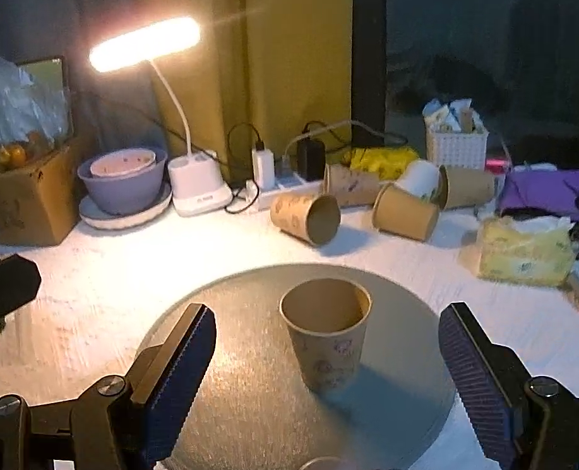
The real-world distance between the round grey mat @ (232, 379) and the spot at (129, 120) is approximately 52.8 cm.
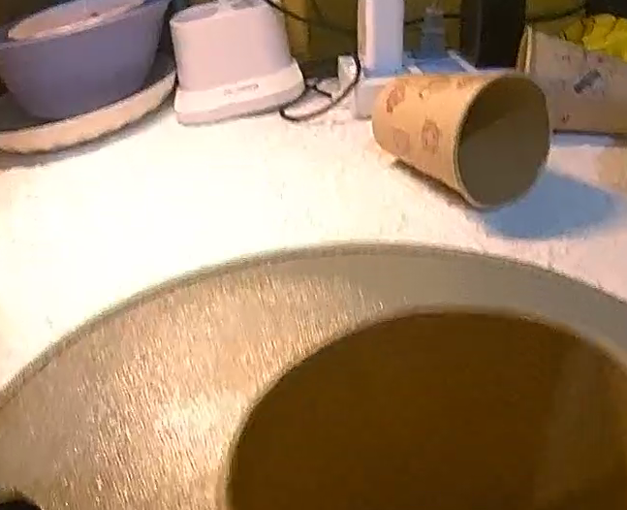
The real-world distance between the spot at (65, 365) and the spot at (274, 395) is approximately 17.4 cm.
